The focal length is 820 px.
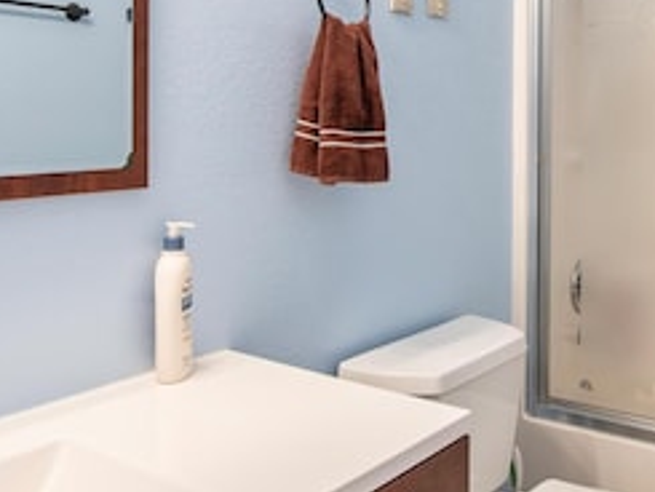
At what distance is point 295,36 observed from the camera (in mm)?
1433

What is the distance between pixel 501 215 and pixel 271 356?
892 millimetres

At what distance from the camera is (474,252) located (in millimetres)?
2021

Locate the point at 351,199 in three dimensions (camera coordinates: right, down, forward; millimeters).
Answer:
(53, -95, 1609)

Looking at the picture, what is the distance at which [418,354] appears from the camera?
163 centimetres

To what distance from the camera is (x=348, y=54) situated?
1.41 metres

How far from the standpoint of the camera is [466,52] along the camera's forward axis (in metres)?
1.92

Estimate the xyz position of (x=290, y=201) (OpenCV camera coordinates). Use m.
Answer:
(-0.06, -0.08, 1.48)

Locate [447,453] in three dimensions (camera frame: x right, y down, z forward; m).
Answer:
(0.16, 0.25, 1.07)

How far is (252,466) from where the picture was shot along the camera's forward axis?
96cm

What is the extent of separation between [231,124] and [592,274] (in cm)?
120

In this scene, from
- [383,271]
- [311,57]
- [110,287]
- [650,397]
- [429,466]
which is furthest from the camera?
[650,397]

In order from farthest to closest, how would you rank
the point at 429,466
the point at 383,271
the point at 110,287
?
the point at 383,271 > the point at 110,287 > the point at 429,466

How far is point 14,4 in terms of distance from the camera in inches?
42.3

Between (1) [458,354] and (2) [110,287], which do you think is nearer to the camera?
(2) [110,287]

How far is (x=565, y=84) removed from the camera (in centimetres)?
211

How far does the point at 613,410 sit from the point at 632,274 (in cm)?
36

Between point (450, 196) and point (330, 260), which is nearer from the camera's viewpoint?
point (330, 260)

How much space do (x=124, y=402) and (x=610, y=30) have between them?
1.52 metres

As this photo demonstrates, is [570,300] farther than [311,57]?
Yes

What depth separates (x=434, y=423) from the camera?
1054 millimetres

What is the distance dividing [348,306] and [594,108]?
929 millimetres

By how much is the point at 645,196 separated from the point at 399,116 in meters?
0.75
